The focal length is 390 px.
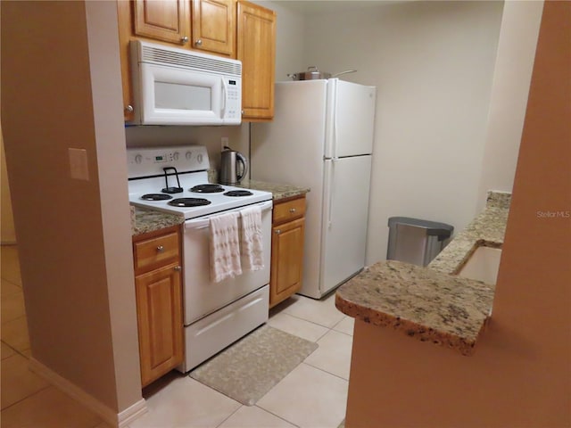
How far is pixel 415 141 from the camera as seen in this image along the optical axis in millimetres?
3258

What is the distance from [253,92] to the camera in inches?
106

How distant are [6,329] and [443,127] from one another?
344cm

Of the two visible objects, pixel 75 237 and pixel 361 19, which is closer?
pixel 75 237

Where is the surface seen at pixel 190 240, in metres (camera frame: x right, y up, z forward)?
(-0.48, -0.13, 2.00)

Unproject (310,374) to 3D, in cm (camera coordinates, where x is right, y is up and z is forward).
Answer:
(14, -90, 221)

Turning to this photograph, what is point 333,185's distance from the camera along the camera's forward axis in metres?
2.95

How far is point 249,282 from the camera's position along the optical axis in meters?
2.47

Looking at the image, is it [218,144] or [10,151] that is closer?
[10,151]

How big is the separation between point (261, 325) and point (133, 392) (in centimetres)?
105

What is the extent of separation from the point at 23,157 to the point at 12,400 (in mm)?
1187

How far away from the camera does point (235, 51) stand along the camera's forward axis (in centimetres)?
248

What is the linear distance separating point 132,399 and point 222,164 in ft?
5.40

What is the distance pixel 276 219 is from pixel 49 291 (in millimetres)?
1356

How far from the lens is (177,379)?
7.02 feet

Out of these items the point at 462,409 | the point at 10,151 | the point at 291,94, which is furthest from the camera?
the point at 291,94

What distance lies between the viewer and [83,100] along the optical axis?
1476 millimetres

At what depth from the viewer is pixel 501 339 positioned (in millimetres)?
637

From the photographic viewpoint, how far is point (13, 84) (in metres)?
1.77

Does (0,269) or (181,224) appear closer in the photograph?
(181,224)

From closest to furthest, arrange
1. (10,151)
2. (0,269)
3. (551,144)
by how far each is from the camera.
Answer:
(551,144), (10,151), (0,269)

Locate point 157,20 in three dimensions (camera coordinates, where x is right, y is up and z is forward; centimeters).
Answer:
(-64, 97, 196)

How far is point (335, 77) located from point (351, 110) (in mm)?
665
